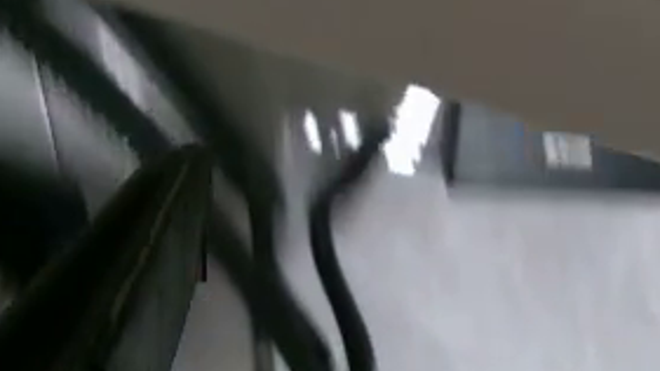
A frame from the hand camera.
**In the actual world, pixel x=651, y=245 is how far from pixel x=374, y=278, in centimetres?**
roughly 29.2 centimetres

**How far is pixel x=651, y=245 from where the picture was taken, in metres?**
roughly 0.759 metres

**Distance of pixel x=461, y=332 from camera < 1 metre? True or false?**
true

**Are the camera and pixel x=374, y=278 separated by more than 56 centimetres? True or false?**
true

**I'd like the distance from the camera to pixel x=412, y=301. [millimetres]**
roughly 810 millimetres

